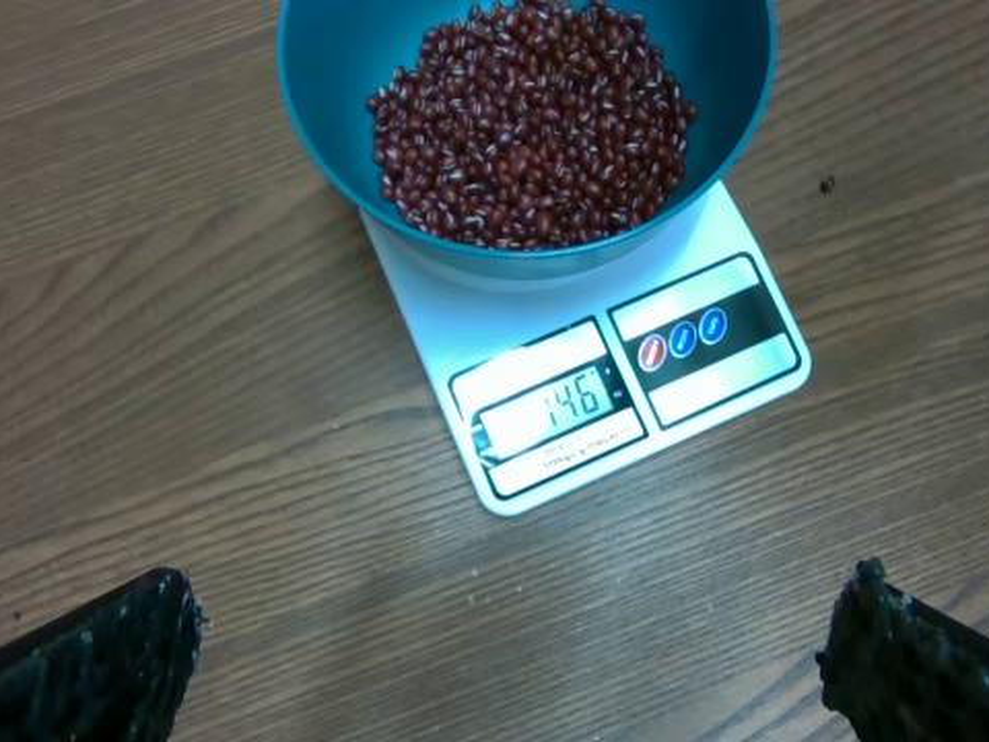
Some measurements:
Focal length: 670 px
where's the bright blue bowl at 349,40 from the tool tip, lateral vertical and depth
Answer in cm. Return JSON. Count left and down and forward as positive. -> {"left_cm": 7, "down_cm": -7, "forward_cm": 22}
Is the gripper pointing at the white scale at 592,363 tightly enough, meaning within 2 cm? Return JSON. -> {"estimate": false}
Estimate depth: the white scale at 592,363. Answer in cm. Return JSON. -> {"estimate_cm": 28}
